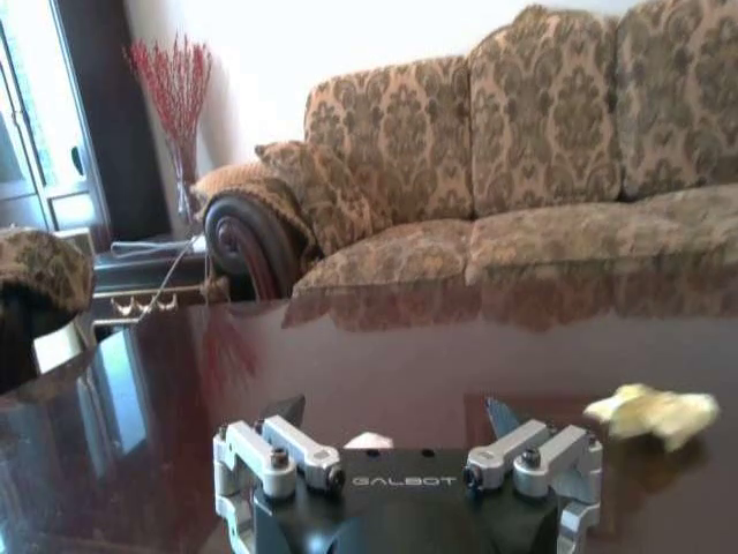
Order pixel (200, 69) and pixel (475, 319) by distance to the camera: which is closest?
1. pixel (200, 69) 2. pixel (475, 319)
2
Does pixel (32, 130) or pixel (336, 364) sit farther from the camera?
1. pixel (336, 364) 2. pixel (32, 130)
2
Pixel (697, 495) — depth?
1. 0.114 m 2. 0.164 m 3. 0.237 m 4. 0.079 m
3
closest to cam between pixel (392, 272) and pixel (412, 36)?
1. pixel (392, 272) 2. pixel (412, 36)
1
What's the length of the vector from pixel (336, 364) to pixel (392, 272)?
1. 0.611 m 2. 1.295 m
1
